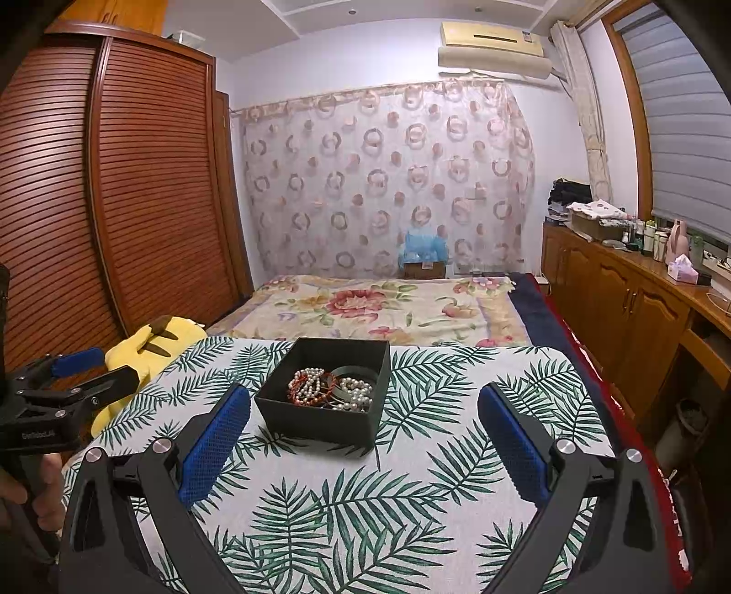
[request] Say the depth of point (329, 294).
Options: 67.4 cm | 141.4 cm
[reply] 141.4 cm
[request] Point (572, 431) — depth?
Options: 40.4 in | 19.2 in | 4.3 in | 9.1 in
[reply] 9.1 in
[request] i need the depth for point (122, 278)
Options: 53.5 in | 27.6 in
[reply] 27.6 in
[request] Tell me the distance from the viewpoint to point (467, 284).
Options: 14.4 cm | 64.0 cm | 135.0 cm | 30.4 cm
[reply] 135.0 cm
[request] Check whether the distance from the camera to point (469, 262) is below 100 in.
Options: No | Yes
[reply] Yes
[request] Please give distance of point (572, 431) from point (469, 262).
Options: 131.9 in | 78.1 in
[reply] 78.1 in
